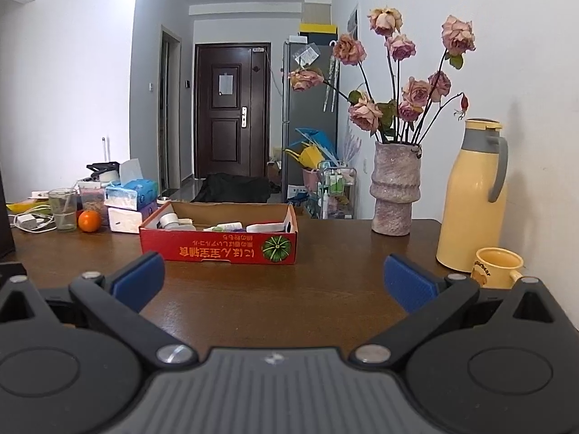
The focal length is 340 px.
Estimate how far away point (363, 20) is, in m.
2.172
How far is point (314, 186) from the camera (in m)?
2.911
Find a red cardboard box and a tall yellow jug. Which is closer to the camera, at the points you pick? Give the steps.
Red cardboard box: pixel (179, 246), depth ≈ 66.4 cm
Tall yellow jug: pixel (474, 209), depth ≈ 58.5 cm
Depths: 58.5 < 66.4
Closer to the camera: tall yellow jug
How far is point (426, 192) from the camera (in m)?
1.220
